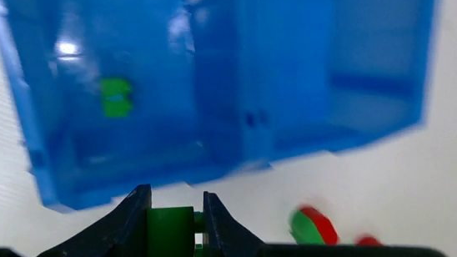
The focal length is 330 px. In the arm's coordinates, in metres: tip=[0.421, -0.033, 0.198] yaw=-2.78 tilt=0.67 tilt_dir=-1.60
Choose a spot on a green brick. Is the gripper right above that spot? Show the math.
Green brick: at (170, 249)
Spot straight below the gripper: (176, 196)
Error right in the image ≈ -0.009 m
Error up in the image ≈ -0.012 m
Image right, in the arm's axes = (cos(yaw), sin(yaw)) = (cos(-2.78), sin(-2.78)) = (-0.935, -0.354)
Image up, in the arm's axes = (-sin(yaw), cos(yaw)) = (0.354, -0.935)
Move = error right × image right + error up × image up = -0.009 × (-0.935, -0.354) + (-0.012) × (0.354, -0.935) = (0.004, 0.014) m
Target = tip + move = (0.421, -0.033) + (0.004, 0.014) = (0.425, -0.019) m
Distance to move = √(0.004² + 0.014²) = 0.015 m
Lined up (within 0.02 m)? 0.015 < 0.02, so yes
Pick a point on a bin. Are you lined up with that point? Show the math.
Bin: at (323, 41)
Spot straight below the gripper: (176, 196)
Error right in the image ≈ 0.203 m
Error up in the image ≈ 0.085 m
Image right, in the arm's axes = (cos(yaw), sin(yaw)) = (cos(-2.78), sin(-2.78)) = (-0.935, -0.354)
Image up, in the arm's axes = (-sin(yaw), cos(yaw)) = (0.354, -0.935)
Move = error right × image right + error up × image up = 0.203 × (-0.935, -0.354) + 0.085 × (0.354, -0.935) = (-0.160, -0.151) m
Target = tip + move = (0.421, -0.033) + (-0.160, -0.151) = (0.261, -0.184) m
Distance to move = √((-0.160)² + (-0.151)²) = 0.220 m
Lined up (within 0.02 m)? 0.220 ≥ 0.02, so no
